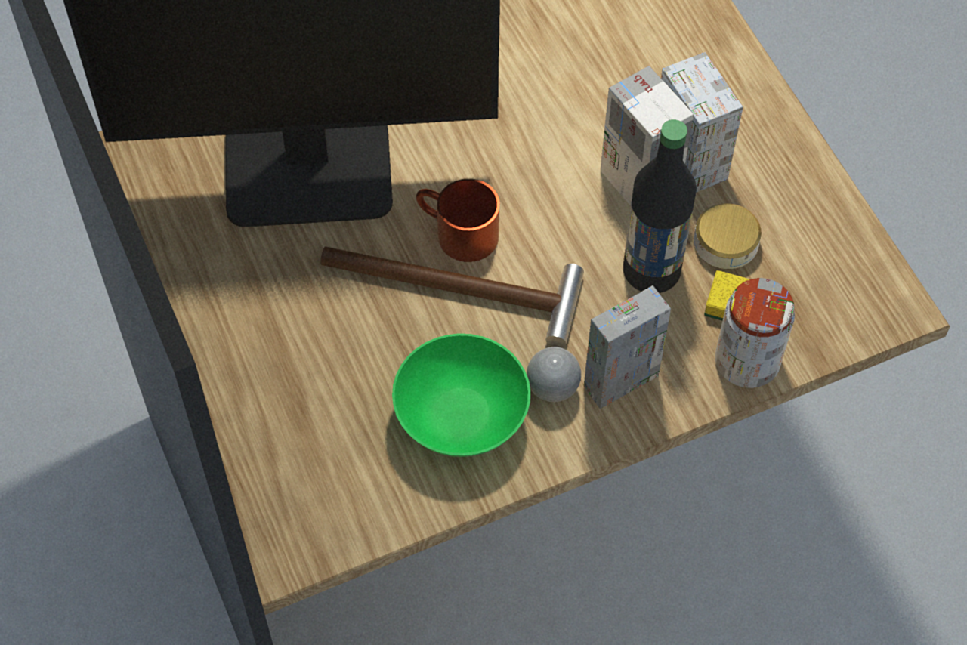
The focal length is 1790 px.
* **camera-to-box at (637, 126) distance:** 2.23 m.
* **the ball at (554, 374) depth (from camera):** 2.17 m.
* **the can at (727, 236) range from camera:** 2.31 m.
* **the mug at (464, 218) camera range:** 2.36 m.
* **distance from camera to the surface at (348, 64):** 2.21 m.
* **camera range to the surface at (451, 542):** 3.01 m.
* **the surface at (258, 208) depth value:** 2.36 m.
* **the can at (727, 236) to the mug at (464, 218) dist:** 0.34 m.
